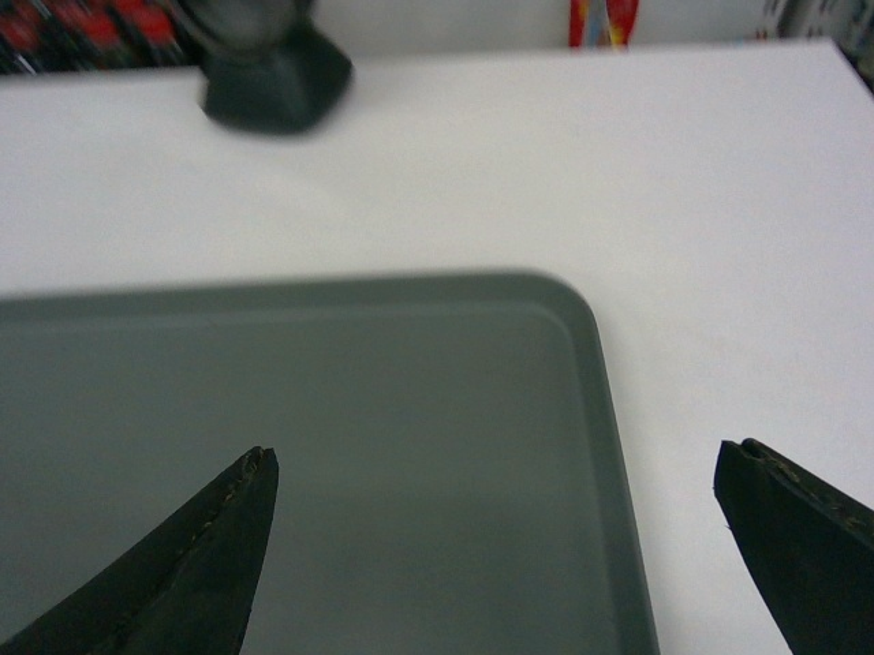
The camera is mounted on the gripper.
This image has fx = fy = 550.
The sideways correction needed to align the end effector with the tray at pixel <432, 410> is 17 mm to the left.
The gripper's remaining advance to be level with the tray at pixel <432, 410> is 106 mm.
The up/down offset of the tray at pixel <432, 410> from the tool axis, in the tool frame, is 72 mm down.
